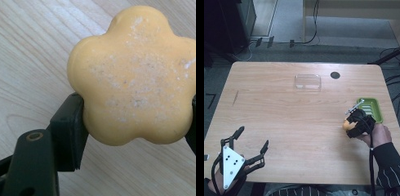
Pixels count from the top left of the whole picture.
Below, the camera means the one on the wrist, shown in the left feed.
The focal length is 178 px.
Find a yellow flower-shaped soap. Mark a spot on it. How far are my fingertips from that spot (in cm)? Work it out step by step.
Where the fingertips would meet: at (138, 108), depth: about 11.2 cm
Yellow flower-shaped soap: at (138, 75), depth: about 7.0 cm
Forward = object depth - fingertip depth = 7.0 - 11.2 = -4.2 cm
Right of the fingertips: about -0.3 cm
Down from the fingertips: about -1.5 cm
Straight-line distance = sqrt(forward^2 + right^2 + down^2) = sqrt((-4.2)^2 + (-0.3)^2 + (-1.5)^2) = 4.5 cm
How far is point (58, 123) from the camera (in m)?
0.07
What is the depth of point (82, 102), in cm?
8.2
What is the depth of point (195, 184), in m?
0.16
